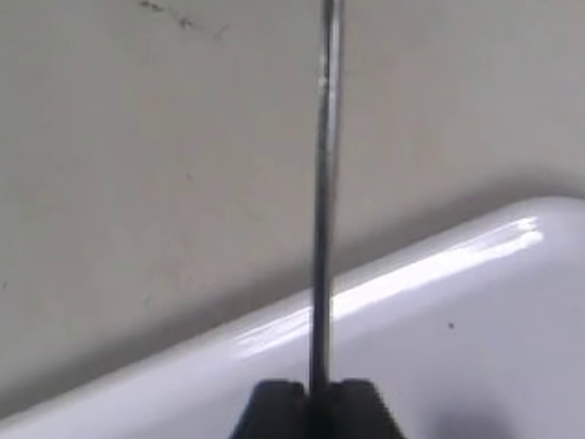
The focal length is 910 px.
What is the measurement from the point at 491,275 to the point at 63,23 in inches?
9.95

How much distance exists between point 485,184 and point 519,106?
0.113ft

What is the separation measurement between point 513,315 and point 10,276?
7.73 inches

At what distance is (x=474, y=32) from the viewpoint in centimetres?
34.9

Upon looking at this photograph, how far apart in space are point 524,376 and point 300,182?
113mm

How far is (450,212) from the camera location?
1.018ft

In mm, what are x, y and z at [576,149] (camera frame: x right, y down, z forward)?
(96, -24, 307)

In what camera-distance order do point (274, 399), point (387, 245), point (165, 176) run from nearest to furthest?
point (274, 399)
point (387, 245)
point (165, 176)

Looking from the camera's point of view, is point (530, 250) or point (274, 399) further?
point (530, 250)

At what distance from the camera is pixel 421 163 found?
324 mm

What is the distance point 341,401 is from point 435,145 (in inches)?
8.97

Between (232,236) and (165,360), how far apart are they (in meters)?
0.06

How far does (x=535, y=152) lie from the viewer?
1.022ft

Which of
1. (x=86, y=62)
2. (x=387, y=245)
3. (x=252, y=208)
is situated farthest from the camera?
(x=86, y=62)

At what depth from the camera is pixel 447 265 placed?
0.29 metres

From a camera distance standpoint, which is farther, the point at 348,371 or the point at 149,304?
the point at 149,304

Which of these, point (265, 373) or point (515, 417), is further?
point (265, 373)

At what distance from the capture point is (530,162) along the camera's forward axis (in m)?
0.31

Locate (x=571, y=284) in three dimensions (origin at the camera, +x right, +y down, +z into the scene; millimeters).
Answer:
(86, 20, 280)

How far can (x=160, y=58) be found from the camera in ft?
1.32

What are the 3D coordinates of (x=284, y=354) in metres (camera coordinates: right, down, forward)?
(-0.003, 0.044, 0.298)

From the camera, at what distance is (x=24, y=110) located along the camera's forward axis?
0.41m

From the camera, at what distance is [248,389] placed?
0.30 m
